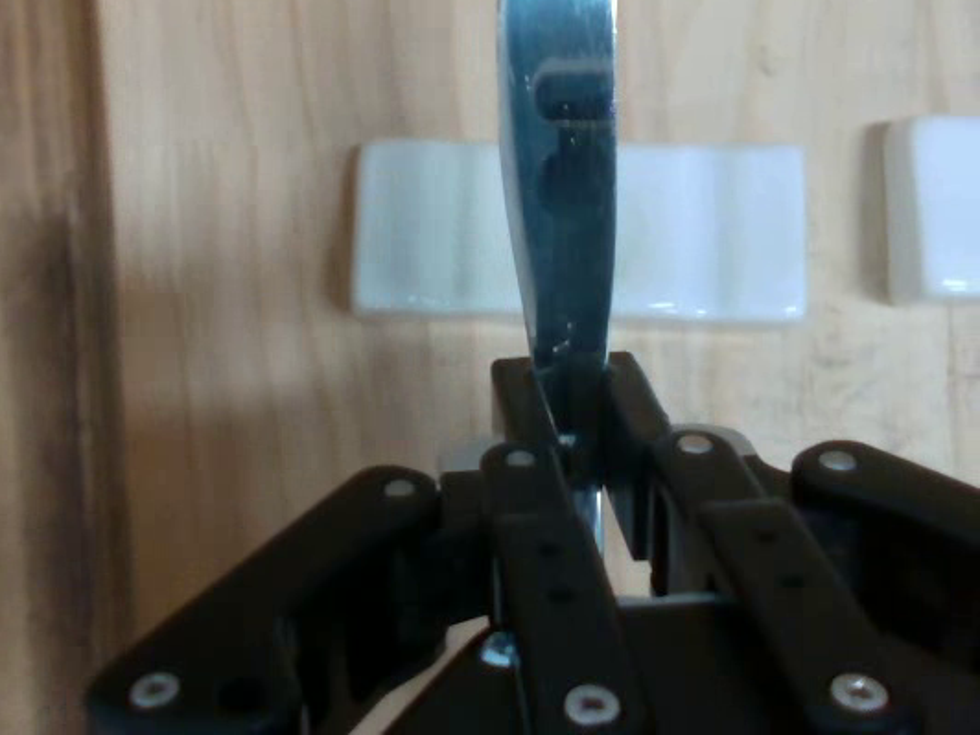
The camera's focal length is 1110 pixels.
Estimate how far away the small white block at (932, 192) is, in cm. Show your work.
True span ≈ 4.2 cm
Opposite edges: (932, 116), (932, 299)
Apparent span = 299 - 116 = 183 px
Depth = focal length · true span / apparent span = 1110 · 4.2 / 183 = 25.5 cm
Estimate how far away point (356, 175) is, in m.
0.27
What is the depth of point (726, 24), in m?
0.28
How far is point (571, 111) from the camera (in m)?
0.17
